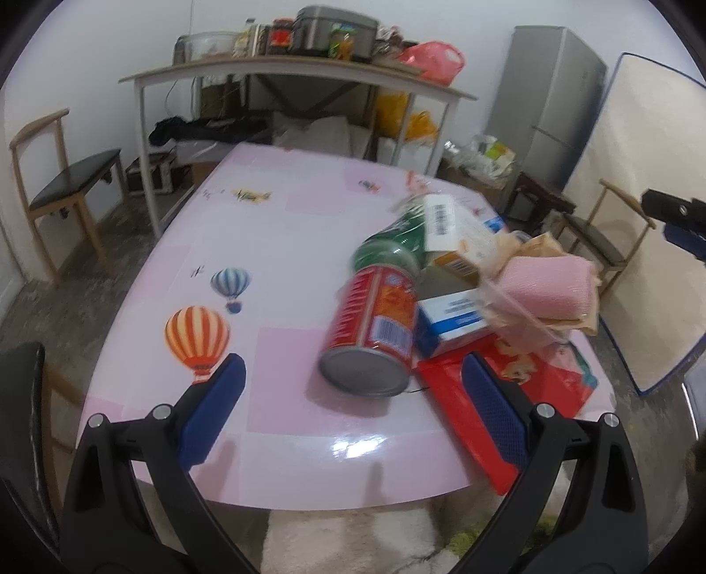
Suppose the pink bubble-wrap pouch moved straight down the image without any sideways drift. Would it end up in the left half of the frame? no
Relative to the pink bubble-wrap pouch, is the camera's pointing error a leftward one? yes
